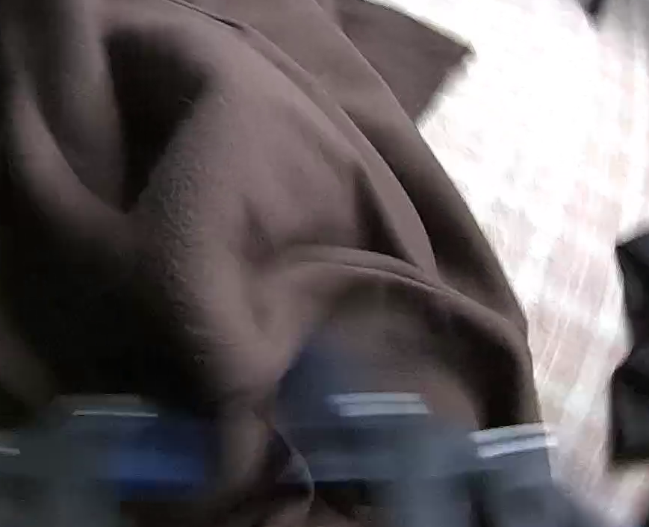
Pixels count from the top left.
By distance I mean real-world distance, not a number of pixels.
straight-line distance point (465, 48) to point (572, 57)	3.2 inches.
camera depth of point (572, 57)	10.2 inches.
point (576, 97) distance from viewpoint	9.6 inches.
measured distance point (445, 131) to point (493, 387)	5.3 inches.
